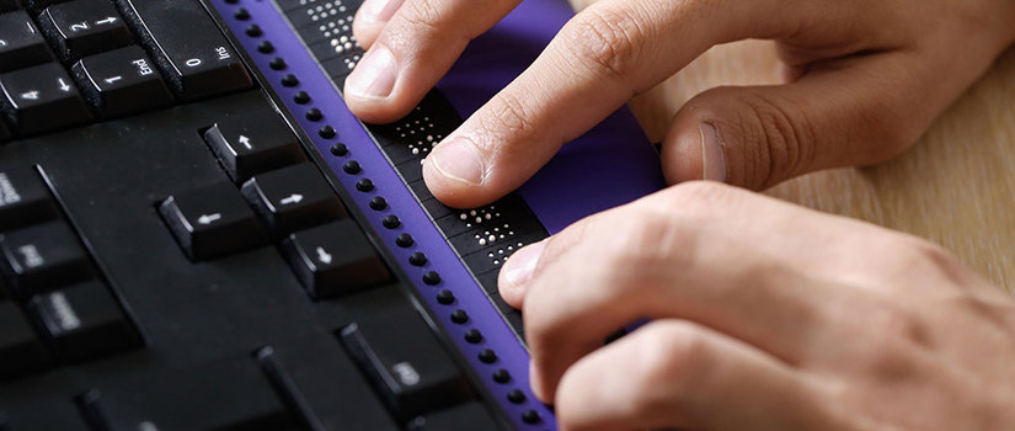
Q1. Say whether the spot at pixel (25, 346) sits closer to the lens than the number key seen at (122, 83) does. (yes/no)
A1. yes

Q2. How far from the camera would you say the spot at pixel (42, 51) is? Reply in plain English.
A2. Around 0.287 m.

Q3. Estimate the camera's range to the arrow key seen at (335, 260). Reply in plain English.
A3. It's roughly 0.268 m from the lens.

Q4. Find the distance between the spot at pixel (357, 133) and the camera. Reply in plain English.
A4. The depth is 0.307 m.

Q5. Let me know the depth of the spot at pixel (412, 185). Reply in plain English.
A5. Maybe 0.300 m.

